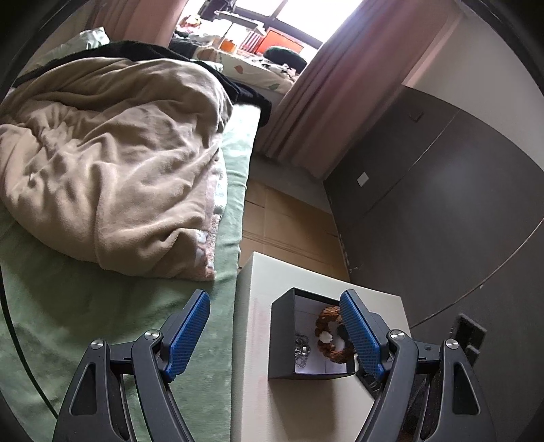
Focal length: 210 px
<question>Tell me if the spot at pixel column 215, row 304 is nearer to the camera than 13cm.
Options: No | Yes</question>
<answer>No</answer>
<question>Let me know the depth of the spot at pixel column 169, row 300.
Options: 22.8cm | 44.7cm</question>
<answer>22.8cm</answer>
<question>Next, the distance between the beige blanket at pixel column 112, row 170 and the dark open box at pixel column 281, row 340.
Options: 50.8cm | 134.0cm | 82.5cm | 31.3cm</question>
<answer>31.3cm</answer>
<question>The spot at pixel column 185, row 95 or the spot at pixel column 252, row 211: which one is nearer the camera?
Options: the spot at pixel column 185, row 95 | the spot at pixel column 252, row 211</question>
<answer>the spot at pixel column 185, row 95</answer>
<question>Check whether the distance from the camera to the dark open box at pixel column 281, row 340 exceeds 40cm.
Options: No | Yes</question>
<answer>No</answer>
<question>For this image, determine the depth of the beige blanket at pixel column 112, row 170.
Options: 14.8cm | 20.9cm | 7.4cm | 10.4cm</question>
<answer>20.9cm</answer>
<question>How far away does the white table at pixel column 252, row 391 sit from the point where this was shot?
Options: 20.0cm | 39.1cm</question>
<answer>20.0cm</answer>
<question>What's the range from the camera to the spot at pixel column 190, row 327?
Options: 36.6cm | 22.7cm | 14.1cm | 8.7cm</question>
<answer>8.7cm</answer>
